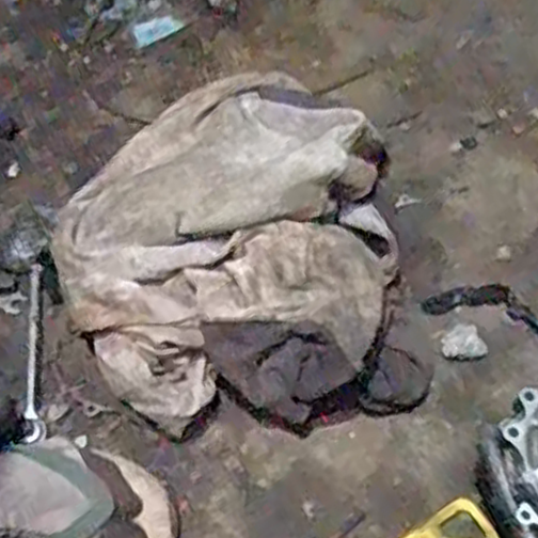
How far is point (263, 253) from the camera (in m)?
0.70
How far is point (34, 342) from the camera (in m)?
0.74
